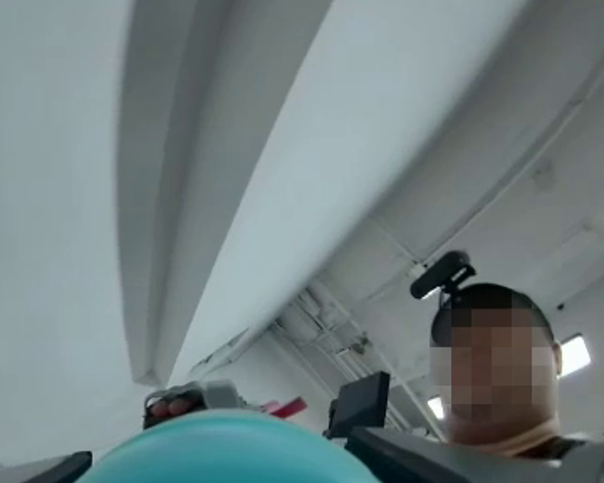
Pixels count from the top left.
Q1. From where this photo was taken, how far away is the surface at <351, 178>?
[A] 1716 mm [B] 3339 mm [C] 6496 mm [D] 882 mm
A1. [D] 882 mm

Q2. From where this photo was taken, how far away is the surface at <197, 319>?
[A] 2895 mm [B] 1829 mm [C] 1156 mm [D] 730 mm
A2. [D] 730 mm

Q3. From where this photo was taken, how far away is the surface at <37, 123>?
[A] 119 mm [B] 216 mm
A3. [B] 216 mm

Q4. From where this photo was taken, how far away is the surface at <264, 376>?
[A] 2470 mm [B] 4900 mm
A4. [A] 2470 mm

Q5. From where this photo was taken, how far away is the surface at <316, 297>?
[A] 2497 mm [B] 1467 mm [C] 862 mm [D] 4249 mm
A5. [A] 2497 mm

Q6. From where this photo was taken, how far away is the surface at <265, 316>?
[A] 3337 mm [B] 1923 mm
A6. [B] 1923 mm

